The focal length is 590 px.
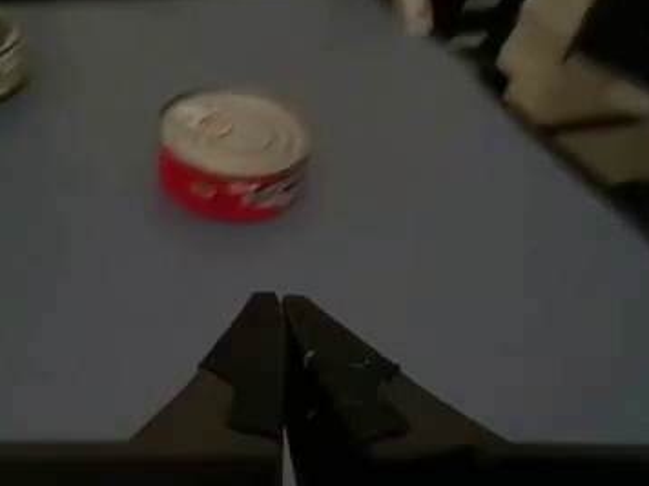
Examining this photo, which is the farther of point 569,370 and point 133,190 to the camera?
point 133,190

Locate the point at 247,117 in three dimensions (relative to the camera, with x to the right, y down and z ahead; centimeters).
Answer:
(-4.3, -7.0, 32.3)

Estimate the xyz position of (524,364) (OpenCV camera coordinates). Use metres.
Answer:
(0.086, 0.054, 0.278)

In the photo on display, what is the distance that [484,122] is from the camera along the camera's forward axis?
41.9cm

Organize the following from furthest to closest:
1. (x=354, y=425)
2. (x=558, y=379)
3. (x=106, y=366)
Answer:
(x=558, y=379), (x=106, y=366), (x=354, y=425)

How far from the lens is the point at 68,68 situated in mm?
379

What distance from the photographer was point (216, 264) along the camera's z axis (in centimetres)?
28.2

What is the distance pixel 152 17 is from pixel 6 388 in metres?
0.335

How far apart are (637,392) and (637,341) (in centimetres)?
3.1

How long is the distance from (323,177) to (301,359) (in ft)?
0.877

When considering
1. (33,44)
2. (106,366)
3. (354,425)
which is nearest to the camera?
(354,425)

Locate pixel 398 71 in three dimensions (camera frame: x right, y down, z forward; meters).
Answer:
(0.054, -0.128, 0.451)

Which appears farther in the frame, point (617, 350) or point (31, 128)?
point (31, 128)

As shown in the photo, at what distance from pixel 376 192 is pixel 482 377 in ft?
0.400

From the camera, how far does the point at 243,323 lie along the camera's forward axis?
0.301ft

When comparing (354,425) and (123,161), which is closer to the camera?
(354,425)

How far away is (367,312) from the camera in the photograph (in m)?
0.281

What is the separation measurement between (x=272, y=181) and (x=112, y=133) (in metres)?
0.115

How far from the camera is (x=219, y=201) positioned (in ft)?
0.959

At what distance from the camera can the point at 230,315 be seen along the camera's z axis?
263 millimetres

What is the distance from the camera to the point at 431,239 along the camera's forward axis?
0.325 meters

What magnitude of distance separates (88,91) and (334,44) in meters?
0.199

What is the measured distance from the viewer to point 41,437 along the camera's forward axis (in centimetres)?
20.5
